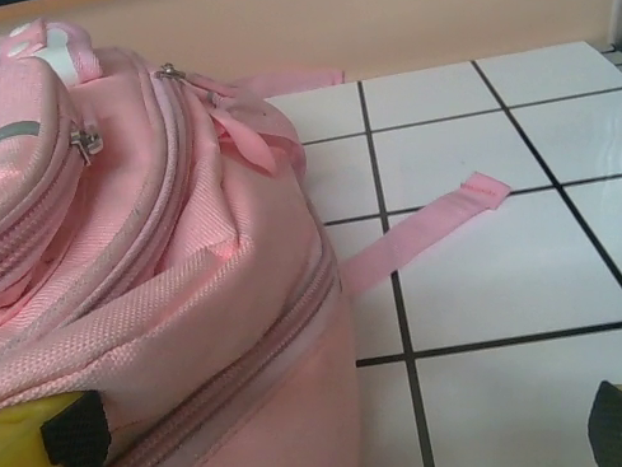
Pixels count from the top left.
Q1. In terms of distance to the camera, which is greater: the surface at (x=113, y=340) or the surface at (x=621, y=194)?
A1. The surface at (x=621, y=194) sits farther back.

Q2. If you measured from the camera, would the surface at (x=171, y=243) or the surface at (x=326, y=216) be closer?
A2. Going with the surface at (x=171, y=243).

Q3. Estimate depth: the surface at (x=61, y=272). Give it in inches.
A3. It's 4.9in away.

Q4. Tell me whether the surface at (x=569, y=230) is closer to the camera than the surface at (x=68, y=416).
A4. no

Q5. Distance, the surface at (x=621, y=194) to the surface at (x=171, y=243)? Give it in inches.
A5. Roughly 9.5in.

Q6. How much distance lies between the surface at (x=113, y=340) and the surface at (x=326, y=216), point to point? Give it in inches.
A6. Roughly 8.2in in a straight line.

